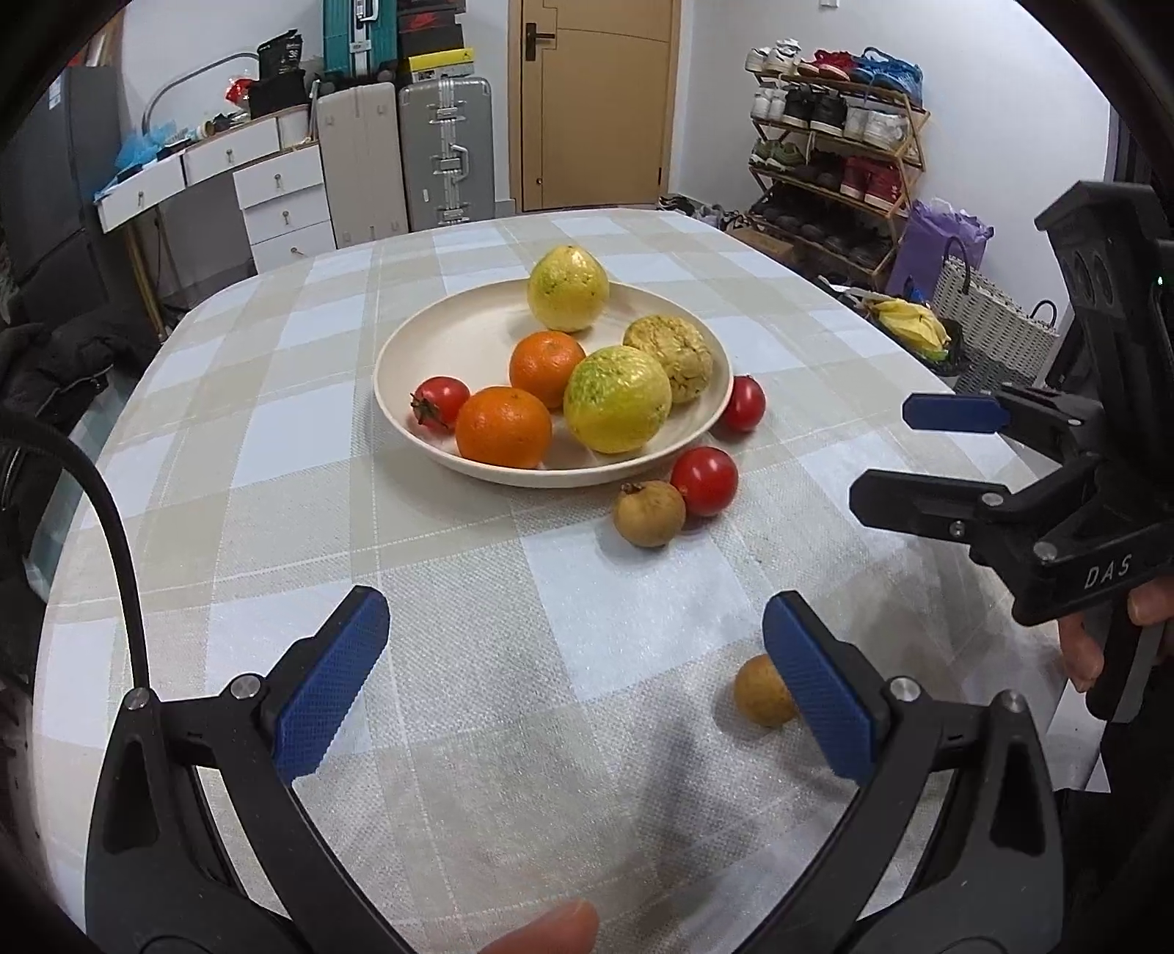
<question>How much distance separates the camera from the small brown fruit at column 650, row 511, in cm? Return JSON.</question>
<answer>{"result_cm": 20.2}</answer>
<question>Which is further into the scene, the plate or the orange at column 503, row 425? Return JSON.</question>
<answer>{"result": "plate"}</answer>
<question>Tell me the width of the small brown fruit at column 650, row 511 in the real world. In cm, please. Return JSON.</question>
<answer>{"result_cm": 3.4}</answer>
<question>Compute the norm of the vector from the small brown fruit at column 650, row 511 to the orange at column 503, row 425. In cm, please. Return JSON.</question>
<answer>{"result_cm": 8.6}</answer>
